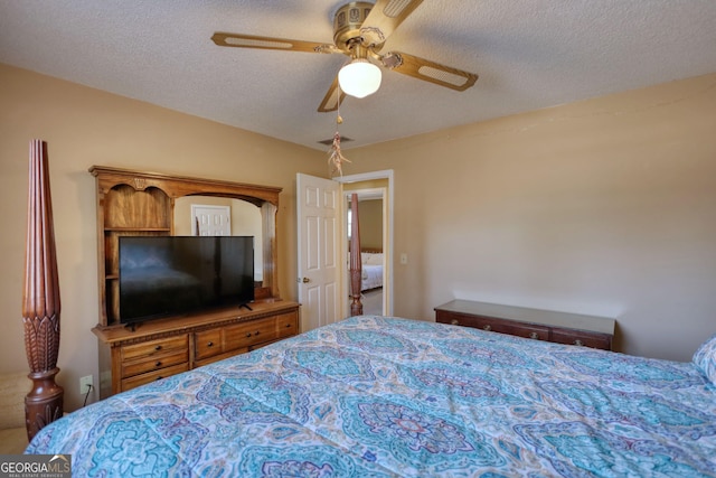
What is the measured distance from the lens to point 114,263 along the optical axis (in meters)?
2.43

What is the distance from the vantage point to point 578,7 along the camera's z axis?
1530 millimetres

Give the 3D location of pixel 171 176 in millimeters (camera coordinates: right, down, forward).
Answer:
(-1487, -500, 2600)

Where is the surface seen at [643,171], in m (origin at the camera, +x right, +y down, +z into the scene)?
(2.13, -0.50, 2.43)

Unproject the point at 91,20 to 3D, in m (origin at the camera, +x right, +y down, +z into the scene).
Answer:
(-1.32, -1.08, 1.62)

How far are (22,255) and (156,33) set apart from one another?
1674 millimetres

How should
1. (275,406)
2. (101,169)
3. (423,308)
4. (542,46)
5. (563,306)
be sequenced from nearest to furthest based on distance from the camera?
(275,406) < (542,46) < (101,169) < (563,306) < (423,308)

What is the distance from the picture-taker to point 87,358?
2361 mm

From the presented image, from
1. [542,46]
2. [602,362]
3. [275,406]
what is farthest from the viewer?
[542,46]

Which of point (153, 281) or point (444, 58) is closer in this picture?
point (444, 58)

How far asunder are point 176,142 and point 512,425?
10.1 ft

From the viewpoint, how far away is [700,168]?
2.25 metres

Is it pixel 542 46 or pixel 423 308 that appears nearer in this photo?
pixel 542 46

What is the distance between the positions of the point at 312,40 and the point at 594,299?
2.80 m

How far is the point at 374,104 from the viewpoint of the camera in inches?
105

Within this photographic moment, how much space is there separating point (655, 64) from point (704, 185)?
35.8 inches

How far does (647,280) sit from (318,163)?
11.1ft

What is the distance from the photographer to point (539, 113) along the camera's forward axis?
2.83m

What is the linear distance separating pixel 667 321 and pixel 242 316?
3.25 m

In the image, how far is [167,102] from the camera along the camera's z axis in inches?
103

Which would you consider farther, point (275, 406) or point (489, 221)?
point (489, 221)

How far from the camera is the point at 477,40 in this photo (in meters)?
1.80

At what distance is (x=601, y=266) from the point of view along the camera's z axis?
8.48 feet
